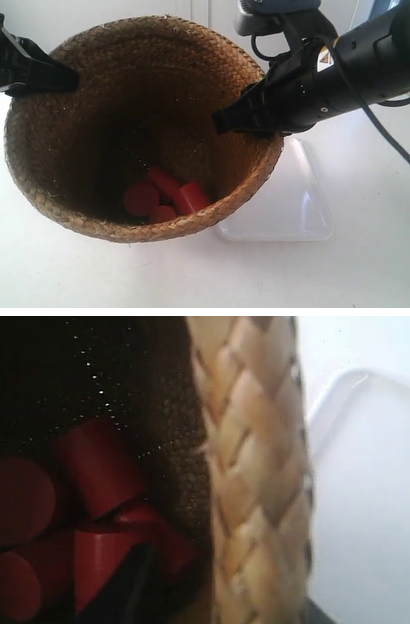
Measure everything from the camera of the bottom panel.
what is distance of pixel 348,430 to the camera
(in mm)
391
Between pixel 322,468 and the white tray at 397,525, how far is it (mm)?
67
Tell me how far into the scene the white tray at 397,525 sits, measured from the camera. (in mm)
358
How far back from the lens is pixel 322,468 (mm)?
379
